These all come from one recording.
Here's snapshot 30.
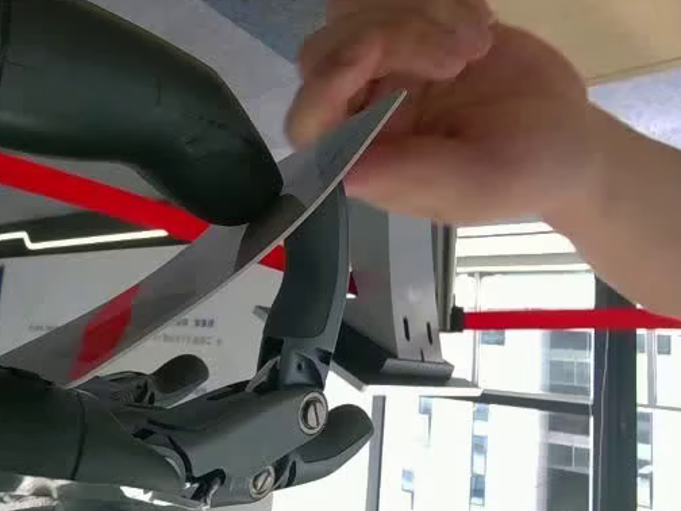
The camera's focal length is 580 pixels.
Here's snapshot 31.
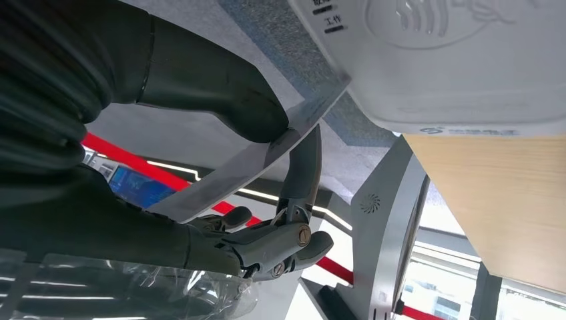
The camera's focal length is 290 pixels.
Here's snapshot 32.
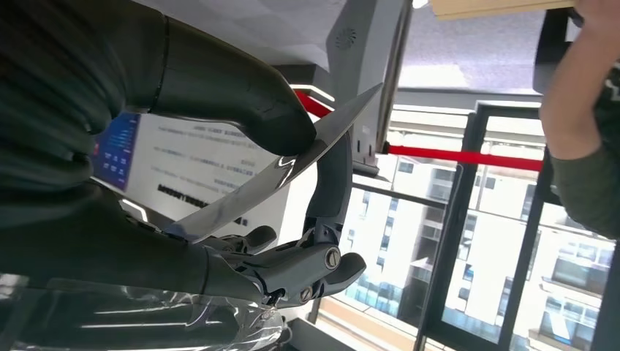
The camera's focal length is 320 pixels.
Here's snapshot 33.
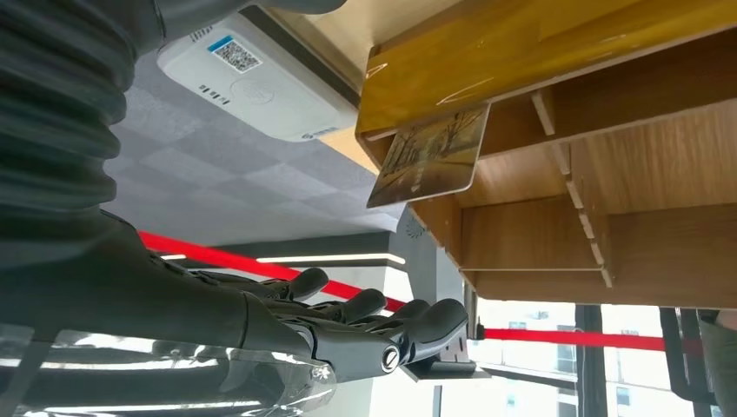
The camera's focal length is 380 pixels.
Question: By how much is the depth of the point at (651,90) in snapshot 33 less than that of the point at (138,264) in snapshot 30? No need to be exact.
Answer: 3.7 m

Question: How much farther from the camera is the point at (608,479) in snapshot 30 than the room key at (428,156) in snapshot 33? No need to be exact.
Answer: 2.9 m

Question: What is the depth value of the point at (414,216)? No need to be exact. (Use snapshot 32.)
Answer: 3.7 m

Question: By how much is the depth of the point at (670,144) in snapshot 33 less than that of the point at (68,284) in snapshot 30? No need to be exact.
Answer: 4.0 m

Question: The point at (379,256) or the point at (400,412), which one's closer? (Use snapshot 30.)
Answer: the point at (379,256)

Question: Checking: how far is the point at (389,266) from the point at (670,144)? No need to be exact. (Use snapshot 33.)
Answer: 3.2 m

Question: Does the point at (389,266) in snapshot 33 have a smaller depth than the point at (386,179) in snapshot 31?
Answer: no

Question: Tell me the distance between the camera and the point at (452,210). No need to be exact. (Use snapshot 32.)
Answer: 3.2 m

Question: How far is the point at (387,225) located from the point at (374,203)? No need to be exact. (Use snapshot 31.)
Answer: 0.1 m

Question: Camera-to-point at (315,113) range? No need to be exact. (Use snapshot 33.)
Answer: 0.3 m

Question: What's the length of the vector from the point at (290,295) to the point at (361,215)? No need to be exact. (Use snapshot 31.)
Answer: 2.0 m

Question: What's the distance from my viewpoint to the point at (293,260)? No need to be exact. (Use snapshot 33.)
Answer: 4.2 m

